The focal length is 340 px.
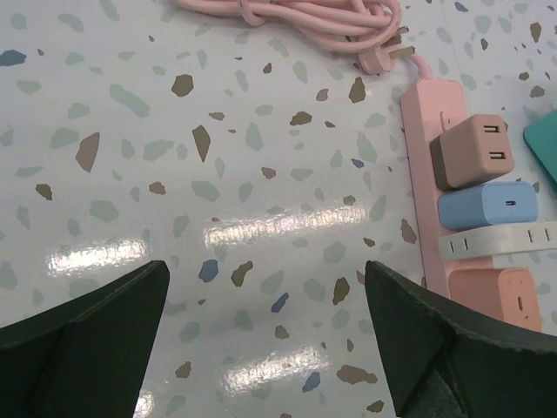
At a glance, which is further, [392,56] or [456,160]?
[392,56]

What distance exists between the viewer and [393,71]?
0.970 ft

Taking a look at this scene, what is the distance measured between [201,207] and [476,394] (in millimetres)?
197

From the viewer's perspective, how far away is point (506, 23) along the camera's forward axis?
0.342 metres

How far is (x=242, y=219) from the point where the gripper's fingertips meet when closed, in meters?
0.096

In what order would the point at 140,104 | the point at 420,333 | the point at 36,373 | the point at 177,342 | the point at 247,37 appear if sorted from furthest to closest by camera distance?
the point at 247,37, the point at 140,104, the point at 177,342, the point at 420,333, the point at 36,373

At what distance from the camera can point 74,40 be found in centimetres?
23.4

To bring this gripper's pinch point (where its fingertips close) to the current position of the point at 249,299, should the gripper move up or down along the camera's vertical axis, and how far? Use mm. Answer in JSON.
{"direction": "down", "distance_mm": 35}

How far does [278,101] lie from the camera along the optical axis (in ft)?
0.864

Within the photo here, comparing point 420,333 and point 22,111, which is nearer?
point 420,333

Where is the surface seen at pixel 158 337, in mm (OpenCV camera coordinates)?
(-79, 79, 213)

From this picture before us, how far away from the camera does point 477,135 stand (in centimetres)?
21.2

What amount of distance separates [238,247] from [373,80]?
0.183 m

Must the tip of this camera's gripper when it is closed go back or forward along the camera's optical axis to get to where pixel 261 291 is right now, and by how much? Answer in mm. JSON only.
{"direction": "forward", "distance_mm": 86}

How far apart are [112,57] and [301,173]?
15.8 centimetres

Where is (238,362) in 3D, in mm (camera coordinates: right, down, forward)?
(-30, 99, 222)

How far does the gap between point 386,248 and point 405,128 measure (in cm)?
10.3

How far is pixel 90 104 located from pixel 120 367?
19.3 centimetres

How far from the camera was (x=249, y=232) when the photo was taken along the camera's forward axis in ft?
0.786

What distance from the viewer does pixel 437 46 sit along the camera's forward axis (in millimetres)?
313

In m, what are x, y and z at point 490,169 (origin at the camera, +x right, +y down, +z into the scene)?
(0.129, -0.026, 0.210)

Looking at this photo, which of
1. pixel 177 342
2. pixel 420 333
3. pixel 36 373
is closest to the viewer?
pixel 36 373

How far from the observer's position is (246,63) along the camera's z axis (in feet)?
0.862

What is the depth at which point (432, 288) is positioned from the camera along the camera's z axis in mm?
257

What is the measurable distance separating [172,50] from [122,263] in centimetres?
15.7

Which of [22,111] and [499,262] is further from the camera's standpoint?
[499,262]

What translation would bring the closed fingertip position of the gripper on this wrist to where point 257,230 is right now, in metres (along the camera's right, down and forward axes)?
(-0.011, -0.011, 0.093)
